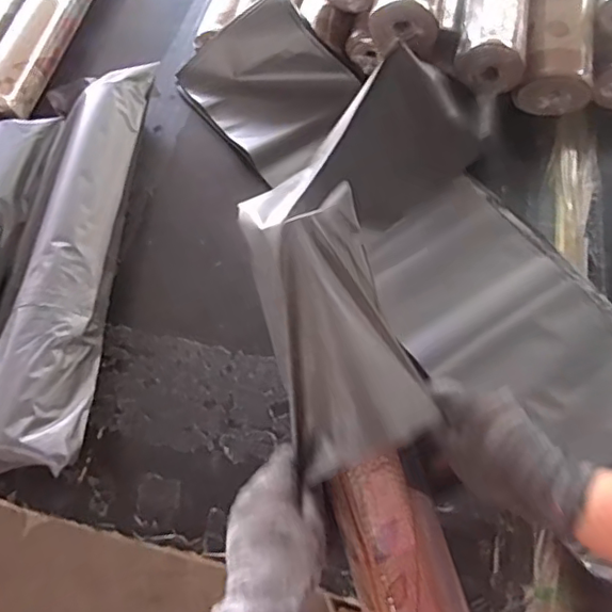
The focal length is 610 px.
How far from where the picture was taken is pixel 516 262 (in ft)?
2.407

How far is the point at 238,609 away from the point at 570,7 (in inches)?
32.38

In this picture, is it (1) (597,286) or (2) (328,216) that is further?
(1) (597,286)

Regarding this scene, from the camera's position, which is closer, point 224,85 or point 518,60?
point 518,60

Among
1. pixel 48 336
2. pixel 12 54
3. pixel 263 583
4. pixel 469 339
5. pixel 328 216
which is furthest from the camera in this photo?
pixel 12 54

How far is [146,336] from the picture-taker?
72.6cm

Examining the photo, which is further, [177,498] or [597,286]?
[597,286]

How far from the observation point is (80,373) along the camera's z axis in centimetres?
65.0

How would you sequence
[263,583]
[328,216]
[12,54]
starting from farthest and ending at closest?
[12,54] > [328,216] > [263,583]

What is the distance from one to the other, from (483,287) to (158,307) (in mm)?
392

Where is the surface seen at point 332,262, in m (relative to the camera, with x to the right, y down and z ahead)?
(0.021, -0.037, 0.497)

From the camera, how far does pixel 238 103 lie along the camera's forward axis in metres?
0.879

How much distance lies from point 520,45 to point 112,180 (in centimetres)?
54.9

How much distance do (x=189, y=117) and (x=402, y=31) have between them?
329 millimetres

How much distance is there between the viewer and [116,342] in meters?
0.723

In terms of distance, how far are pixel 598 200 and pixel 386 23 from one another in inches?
14.44

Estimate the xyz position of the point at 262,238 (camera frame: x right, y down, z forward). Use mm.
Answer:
(-38, -60, 514)

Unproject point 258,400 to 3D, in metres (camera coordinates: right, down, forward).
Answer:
(-0.053, 0.100, 0.687)

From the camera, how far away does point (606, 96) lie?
839mm

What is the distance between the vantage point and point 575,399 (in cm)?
67.8

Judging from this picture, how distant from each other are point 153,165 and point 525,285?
0.518 metres

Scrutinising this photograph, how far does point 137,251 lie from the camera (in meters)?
0.784

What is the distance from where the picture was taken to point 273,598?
45.5 centimetres
